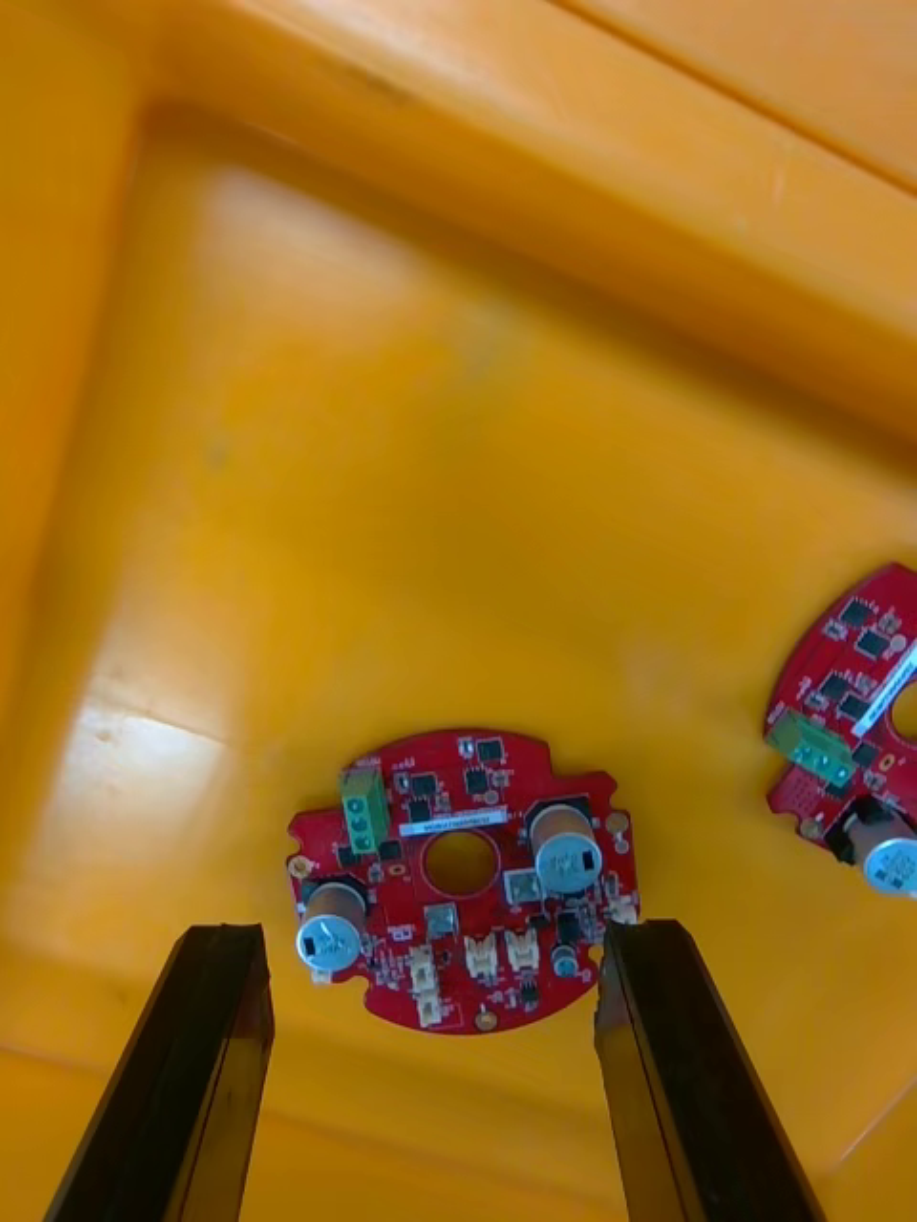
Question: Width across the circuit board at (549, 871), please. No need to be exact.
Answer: Just about 91 mm.

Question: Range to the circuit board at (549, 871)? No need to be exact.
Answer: Maybe 180 mm.

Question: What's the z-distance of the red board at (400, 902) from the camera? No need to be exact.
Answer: Maybe 200 mm.

